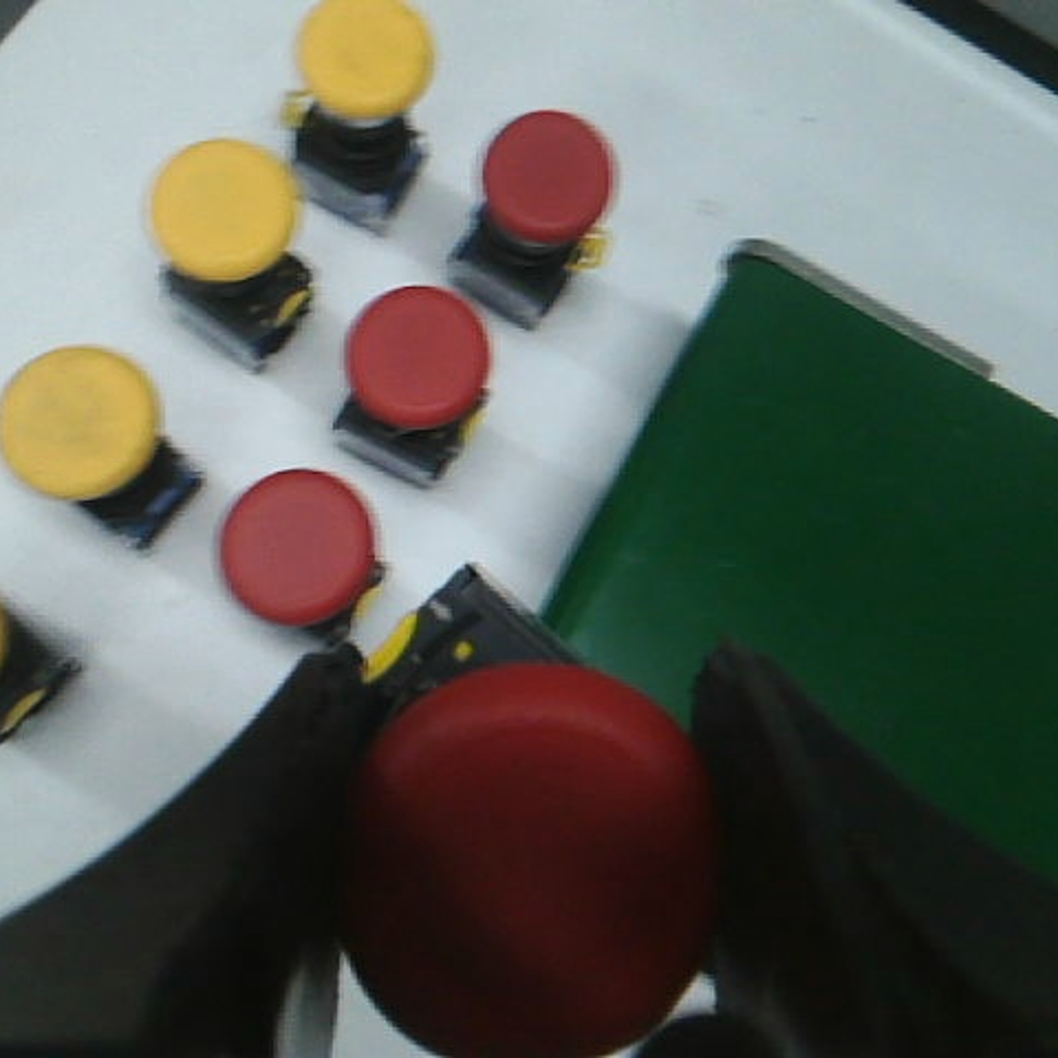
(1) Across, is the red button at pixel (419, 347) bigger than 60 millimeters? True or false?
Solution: False
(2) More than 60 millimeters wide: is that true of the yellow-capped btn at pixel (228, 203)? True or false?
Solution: False
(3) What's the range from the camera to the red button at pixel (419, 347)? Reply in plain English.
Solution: It's 277 millimeters away.
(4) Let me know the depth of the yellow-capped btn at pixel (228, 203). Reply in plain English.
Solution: Approximately 278 millimeters.
